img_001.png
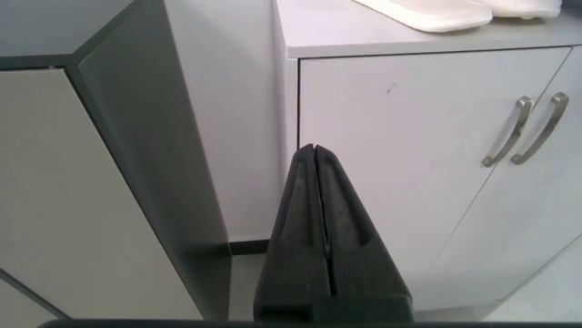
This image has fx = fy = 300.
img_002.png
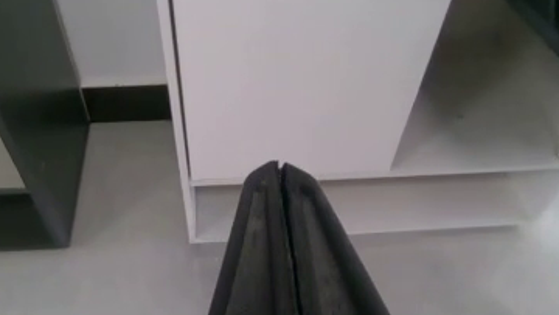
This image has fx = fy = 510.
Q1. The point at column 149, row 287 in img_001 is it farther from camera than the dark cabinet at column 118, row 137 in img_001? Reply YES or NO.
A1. YES.

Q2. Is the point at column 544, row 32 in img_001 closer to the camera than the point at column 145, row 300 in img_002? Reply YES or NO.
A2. YES.

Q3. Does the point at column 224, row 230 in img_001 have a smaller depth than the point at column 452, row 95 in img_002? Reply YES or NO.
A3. NO.

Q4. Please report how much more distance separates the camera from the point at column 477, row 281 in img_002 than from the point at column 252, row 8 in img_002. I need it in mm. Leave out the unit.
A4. 190

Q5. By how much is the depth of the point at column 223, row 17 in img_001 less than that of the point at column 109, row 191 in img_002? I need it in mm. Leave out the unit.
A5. 195

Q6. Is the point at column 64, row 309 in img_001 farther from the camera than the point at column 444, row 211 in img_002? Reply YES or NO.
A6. NO.

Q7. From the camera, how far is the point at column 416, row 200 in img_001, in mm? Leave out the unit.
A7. 361

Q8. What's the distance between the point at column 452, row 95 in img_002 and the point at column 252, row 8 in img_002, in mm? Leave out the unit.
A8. 284

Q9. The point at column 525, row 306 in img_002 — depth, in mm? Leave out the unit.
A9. 504

